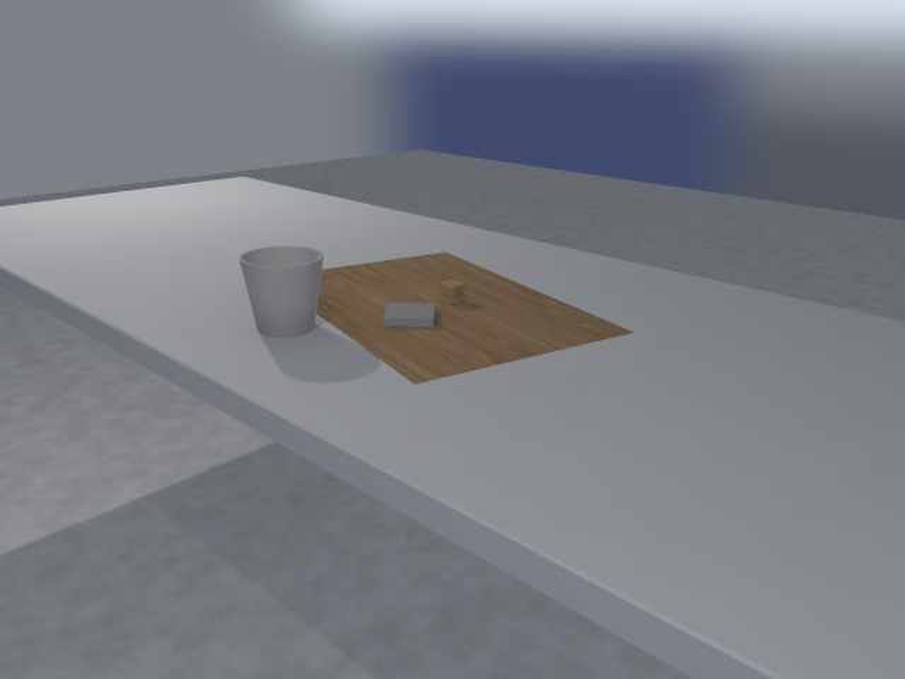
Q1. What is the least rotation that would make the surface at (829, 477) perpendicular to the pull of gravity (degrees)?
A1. 0

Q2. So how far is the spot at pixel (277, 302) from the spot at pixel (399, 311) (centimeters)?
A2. 13.6

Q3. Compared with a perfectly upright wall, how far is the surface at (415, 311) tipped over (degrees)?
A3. 89

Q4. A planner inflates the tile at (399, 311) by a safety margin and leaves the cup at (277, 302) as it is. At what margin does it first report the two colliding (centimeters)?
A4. 7.0

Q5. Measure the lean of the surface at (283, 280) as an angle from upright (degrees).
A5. 9

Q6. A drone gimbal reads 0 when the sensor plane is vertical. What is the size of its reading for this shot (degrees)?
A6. 21

